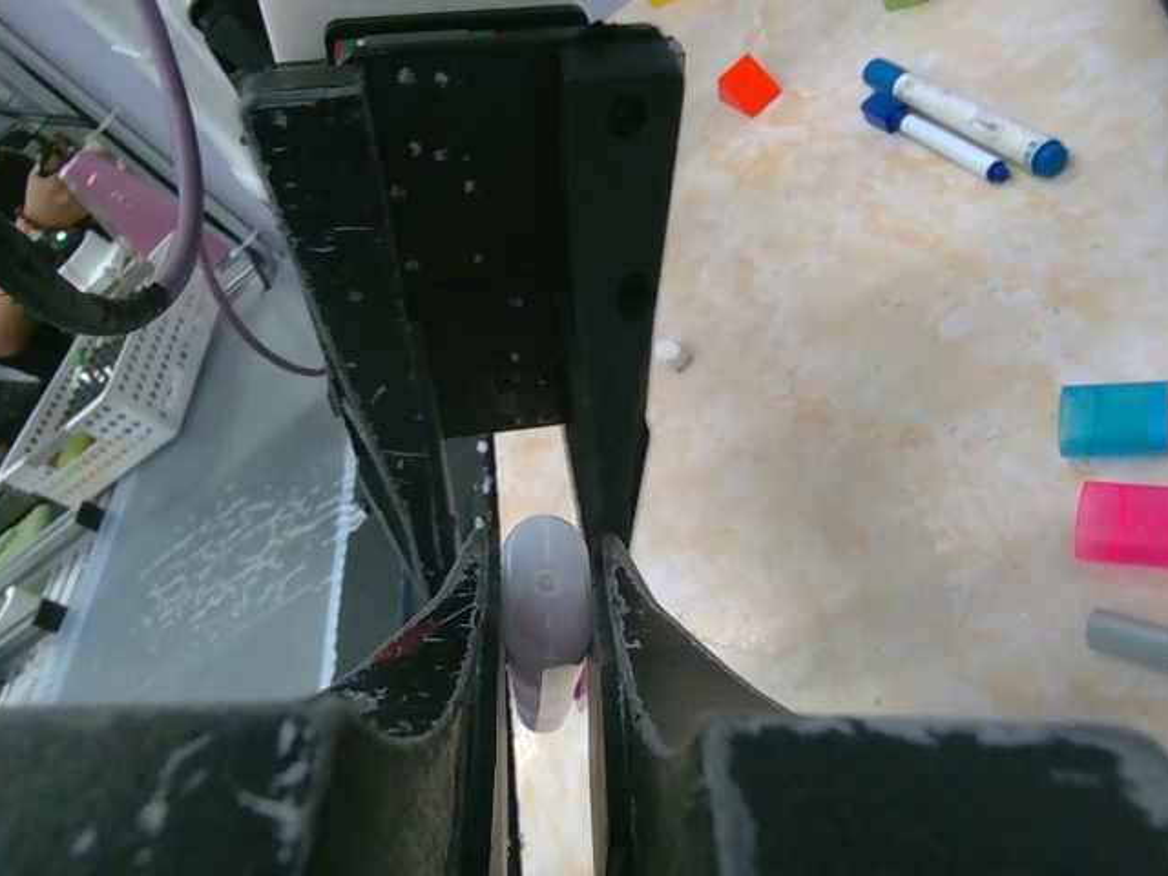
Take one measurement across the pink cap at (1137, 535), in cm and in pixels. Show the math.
Actual size ≈ 2.4 cm
Endpoints: (1136, 562), (1141, 486)
Size in the image = √((1141 − 1136)² + (562 − 486)²) = 76 px
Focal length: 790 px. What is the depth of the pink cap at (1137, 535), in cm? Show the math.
Depth = focal length × actual size / size in the image = 790 × 2.4 / 76 = 24.9 cm
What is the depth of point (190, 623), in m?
0.579
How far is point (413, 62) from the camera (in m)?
0.136
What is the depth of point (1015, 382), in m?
0.298
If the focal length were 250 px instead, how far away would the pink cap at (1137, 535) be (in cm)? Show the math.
Depth = focal length × actual size / size in the image = 250 × 2.4 / 76 = 7.9 cm
